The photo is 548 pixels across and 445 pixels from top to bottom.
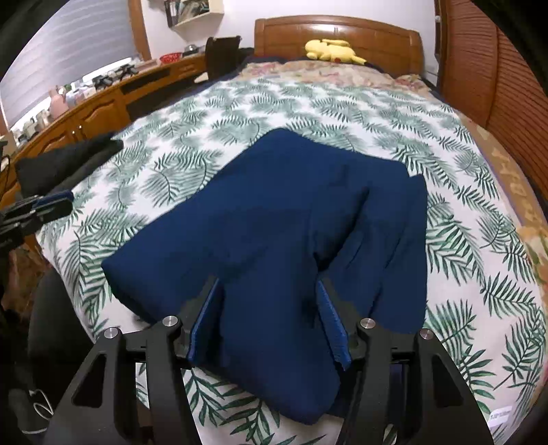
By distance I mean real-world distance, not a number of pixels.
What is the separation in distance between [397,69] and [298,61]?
0.809 meters

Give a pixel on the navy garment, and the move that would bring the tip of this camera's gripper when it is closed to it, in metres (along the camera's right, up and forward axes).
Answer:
(274, 233), offset (0.004, 0.032, 0.026)

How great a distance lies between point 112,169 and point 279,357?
558 mm

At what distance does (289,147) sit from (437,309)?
0.868ft

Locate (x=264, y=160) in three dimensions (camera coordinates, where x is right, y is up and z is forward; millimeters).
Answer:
(-4, 82, 252)

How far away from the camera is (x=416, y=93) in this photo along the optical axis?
2.275ft

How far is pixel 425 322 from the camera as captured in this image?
129 mm

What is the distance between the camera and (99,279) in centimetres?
18.7

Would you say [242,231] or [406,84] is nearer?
[242,231]

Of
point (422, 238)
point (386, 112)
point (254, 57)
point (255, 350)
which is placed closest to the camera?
point (255, 350)

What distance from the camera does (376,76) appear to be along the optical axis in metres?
0.986

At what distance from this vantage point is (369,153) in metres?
0.341

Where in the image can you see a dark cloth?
[69,161]

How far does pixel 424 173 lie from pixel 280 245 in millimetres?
324

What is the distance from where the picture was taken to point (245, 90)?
0.746 m

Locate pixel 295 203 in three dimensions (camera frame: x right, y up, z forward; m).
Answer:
(0.024, 0.020, 0.185)

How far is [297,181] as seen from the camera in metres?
0.216

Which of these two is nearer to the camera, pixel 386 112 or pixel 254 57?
pixel 386 112

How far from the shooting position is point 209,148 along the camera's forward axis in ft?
1.313
